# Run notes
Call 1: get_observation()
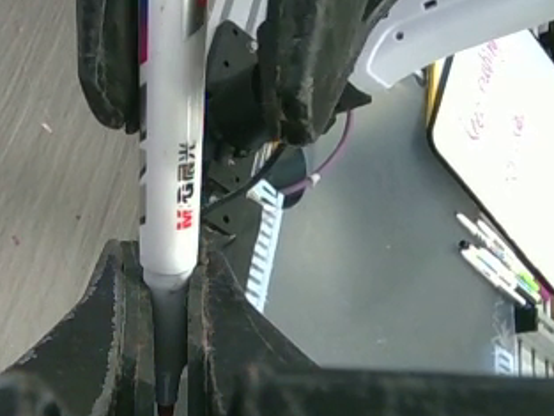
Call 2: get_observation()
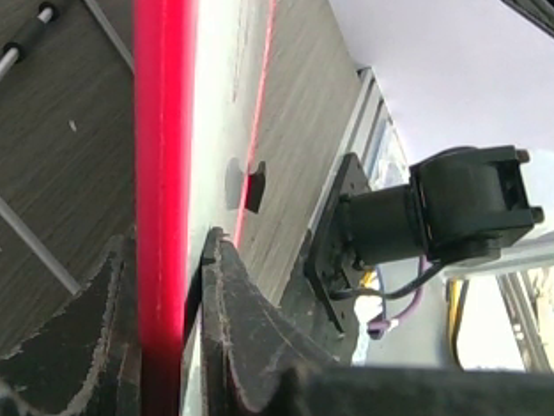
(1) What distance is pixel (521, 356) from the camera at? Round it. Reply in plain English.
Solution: Its depth is about 131 cm.
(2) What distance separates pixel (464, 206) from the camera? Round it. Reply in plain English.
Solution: The depth is 54 cm.
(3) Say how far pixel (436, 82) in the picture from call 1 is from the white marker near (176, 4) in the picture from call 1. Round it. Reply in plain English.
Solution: That's roughly 82 cm.
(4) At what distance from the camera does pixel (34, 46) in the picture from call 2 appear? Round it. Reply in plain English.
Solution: Somewhere near 30 cm.
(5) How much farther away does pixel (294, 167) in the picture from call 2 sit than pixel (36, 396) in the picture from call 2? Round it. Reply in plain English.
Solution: By about 50 cm.
